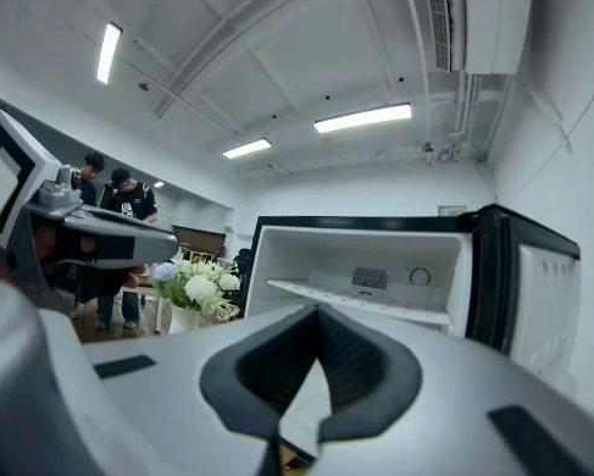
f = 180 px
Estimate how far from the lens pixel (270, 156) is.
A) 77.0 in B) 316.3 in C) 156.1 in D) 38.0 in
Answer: C) 156.1 in
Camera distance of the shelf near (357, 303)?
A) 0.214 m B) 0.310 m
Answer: B) 0.310 m
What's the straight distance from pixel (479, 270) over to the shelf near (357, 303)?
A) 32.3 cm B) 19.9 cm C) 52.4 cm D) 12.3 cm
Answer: B) 19.9 cm
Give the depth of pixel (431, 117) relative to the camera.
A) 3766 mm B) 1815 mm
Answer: B) 1815 mm
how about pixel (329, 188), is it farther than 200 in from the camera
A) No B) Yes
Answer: A) No
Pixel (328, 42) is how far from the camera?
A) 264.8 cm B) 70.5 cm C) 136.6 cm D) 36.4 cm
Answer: C) 136.6 cm
